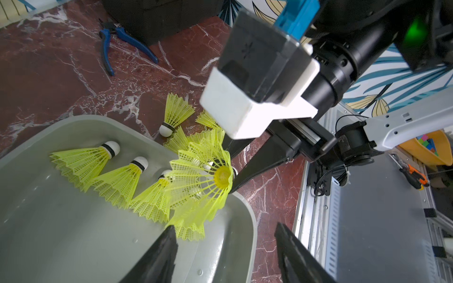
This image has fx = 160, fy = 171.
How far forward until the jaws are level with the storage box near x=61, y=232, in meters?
~0.085 meters

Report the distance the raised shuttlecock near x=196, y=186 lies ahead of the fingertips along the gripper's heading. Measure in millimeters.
~48 millimeters

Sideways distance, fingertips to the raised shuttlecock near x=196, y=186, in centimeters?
left 2.7 centimeters

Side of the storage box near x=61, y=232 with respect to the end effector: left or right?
left

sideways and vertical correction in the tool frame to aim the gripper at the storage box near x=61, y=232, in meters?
left 0.237 meters, then down 0.125 meters

